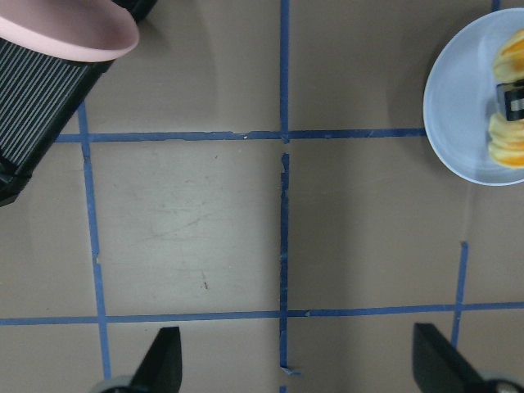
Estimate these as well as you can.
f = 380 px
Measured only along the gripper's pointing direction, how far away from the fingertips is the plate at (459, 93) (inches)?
12.8
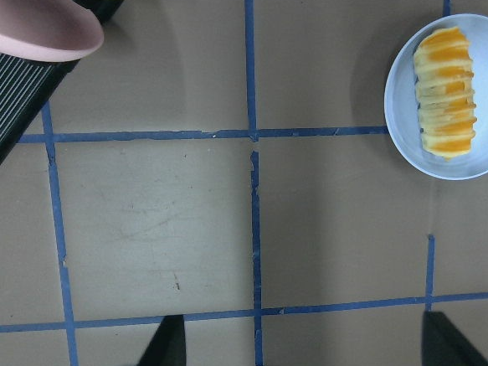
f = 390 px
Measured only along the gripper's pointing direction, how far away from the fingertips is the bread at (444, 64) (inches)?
11.9
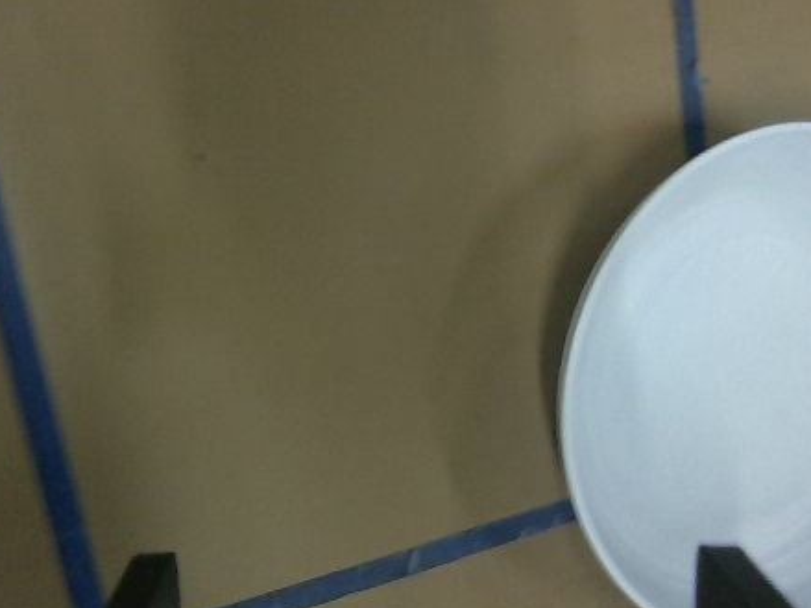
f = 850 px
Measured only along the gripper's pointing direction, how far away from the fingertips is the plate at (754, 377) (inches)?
7.2
